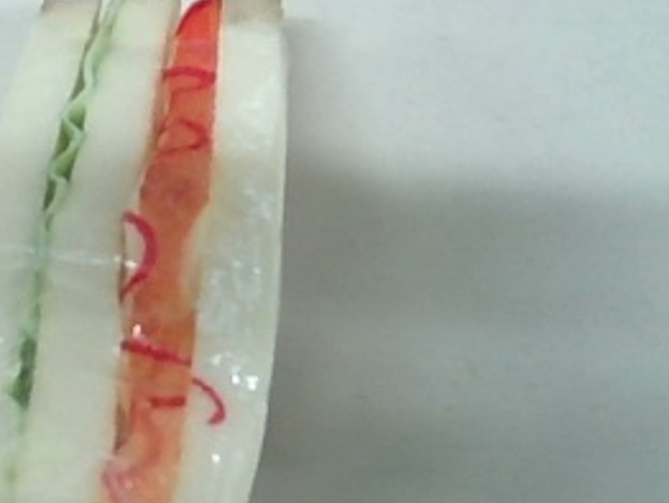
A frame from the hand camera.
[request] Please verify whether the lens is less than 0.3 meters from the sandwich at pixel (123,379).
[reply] yes
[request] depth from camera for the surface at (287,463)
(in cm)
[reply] About 24.4 centimeters.
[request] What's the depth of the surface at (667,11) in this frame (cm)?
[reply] About 22.9 centimeters from the camera.
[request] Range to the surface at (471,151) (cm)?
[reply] It's about 23.1 centimeters away.
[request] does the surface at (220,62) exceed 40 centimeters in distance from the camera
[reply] no
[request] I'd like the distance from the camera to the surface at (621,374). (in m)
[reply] Around 0.249 meters.
